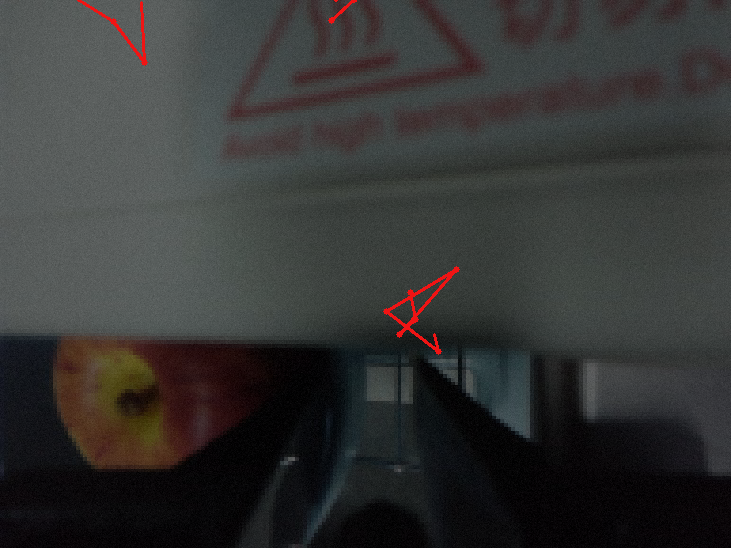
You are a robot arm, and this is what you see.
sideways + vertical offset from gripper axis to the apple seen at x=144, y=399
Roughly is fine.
Left by 6 centimetres and down by 0 centimetres.
